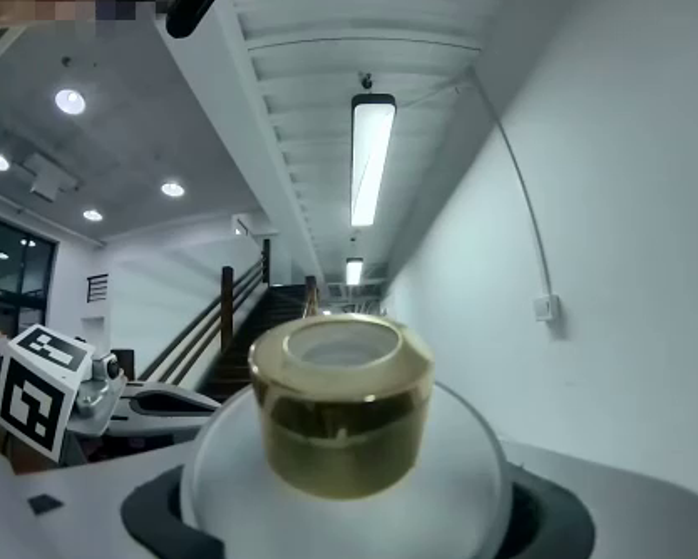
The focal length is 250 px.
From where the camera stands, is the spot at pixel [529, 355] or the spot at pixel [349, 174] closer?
The spot at pixel [529, 355].

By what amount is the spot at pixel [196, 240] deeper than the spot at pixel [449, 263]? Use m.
4.28m.

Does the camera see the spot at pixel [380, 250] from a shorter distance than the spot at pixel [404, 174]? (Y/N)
N.

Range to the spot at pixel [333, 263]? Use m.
4.11m.

